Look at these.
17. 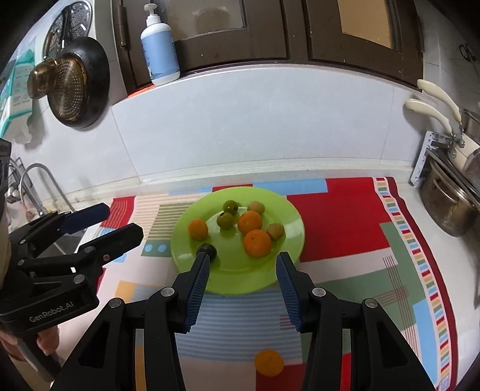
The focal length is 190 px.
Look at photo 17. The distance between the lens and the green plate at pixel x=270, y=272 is 23.9 centimeters.
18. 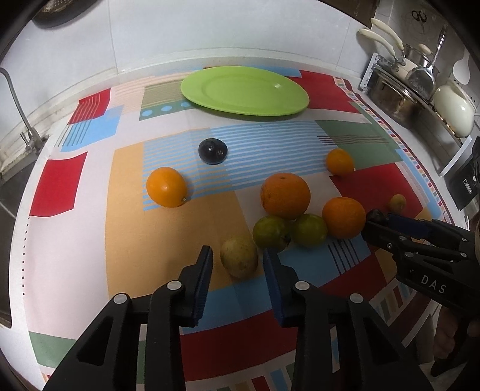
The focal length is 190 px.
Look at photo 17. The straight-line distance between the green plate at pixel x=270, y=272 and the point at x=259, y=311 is 5.6 centimeters.
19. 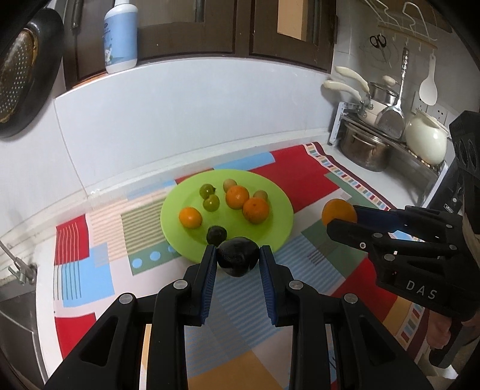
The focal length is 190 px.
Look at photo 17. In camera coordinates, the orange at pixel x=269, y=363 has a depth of 14.3 centimeters.
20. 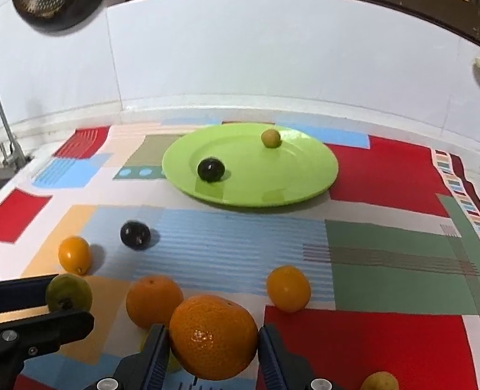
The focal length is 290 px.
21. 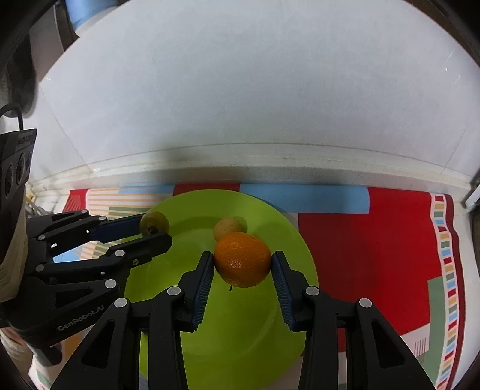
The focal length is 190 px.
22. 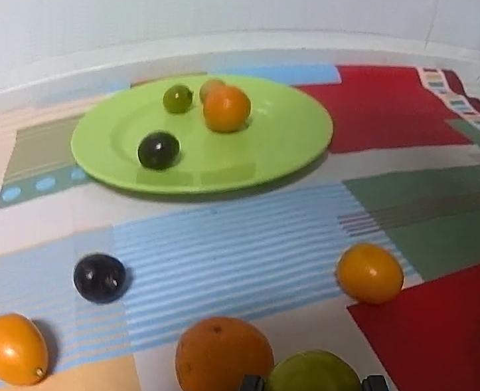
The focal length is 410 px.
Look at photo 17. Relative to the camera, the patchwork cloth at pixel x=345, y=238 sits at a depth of 27.5 centimeters.
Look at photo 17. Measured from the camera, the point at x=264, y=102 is 28.5 centimeters away.
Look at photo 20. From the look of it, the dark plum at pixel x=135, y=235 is 23.8 centimeters from the camera.
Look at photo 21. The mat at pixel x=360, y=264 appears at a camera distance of 15.6 centimeters.
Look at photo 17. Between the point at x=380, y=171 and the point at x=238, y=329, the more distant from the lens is the point at x=380, y=171.
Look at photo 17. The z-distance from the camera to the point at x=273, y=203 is 33.5 centimeters.
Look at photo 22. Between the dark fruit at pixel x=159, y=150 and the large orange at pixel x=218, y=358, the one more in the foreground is the large orange.
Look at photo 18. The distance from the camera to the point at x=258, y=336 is 10.6 centimeters.
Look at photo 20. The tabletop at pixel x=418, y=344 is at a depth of 16.9 centimeters.
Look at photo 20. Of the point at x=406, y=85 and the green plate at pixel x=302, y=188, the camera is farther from the point at x=406, y=85.
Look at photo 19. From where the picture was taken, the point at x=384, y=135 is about 38.3 centimeters away.
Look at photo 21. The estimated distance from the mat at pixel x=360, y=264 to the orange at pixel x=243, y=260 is 13.4 centimeters.
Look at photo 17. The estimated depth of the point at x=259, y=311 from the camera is 21.3 centimeters.
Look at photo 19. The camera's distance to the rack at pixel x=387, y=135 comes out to 37.5 centimeters.
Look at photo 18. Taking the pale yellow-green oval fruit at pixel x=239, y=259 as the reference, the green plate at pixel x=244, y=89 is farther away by 17.3 centimeters.
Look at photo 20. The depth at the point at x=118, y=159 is 40.4 centimeters.
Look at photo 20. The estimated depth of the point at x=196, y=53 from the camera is 42.2 centimeters.
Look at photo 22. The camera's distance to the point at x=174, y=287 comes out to 21.6 centimeters.
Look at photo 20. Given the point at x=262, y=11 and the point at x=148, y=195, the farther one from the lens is the point at x=262, y=11.
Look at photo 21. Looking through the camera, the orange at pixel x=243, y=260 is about 10.4 centimeters away.
